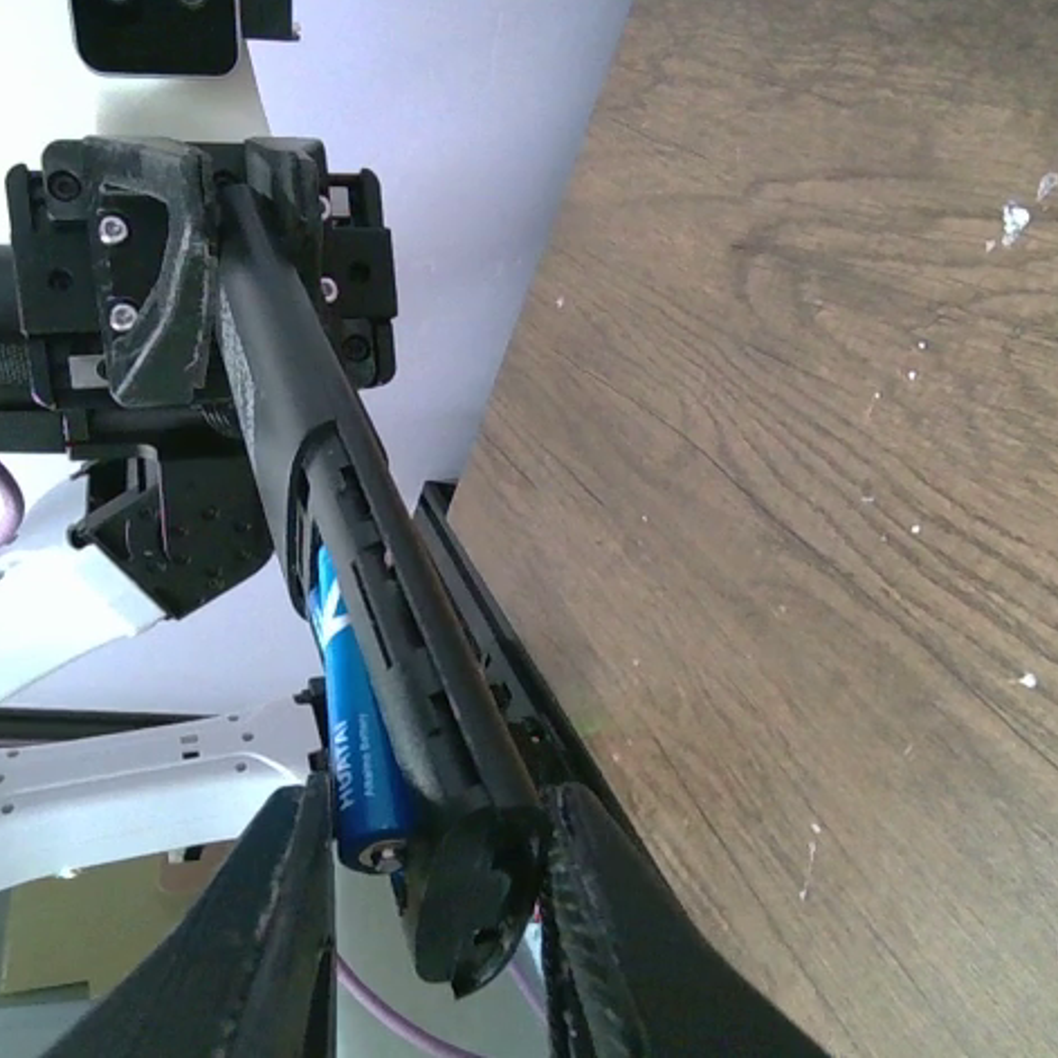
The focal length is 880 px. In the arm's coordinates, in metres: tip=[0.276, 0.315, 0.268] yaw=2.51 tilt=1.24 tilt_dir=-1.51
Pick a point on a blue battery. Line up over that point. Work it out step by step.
Blue battery: pixel (369, 794)
Going straight down, the gripper lands at: (472, 835)
Error right in the image ≈ 0.000 m
Error up in the image ≈ 0.004 m
Image right, in the arm's axes = (cos(yaw), sin(yaw)) = (cos(2.51), sin(2.51)) = (-0.807, 0.590)
Image up, in the arm's axes = (-sin(yaw), cos(yaw)) = (-0.590, -0.807)
Move = error right × image right + error up × image up = 0.000 × (-0.807, 0.590) + 0.004 × (-0.590, -0.807) = (-0.002, -0.003) m
Goal = tip + move = (0.276, 0.315) + (-0.002, -0.003) = (0.274, 0.312) m
Distance to move = √((-0.002)² + (-0.003)²) = 0.004 m
Lined up before moving (within 0.02 m)? 0.004 < 0.02, so yes
